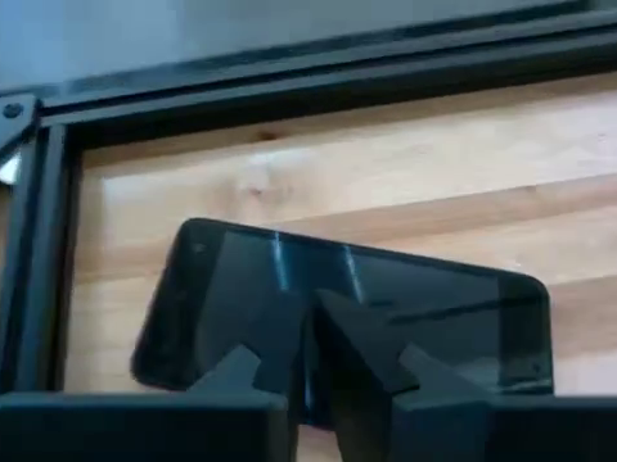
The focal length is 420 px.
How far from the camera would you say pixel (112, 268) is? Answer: ~18.0 centimetres
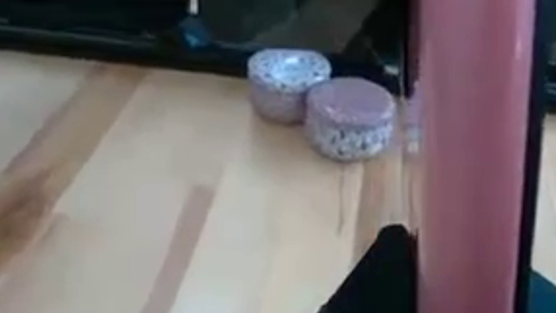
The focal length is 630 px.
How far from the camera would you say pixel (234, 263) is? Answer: ~37.7 centimetres
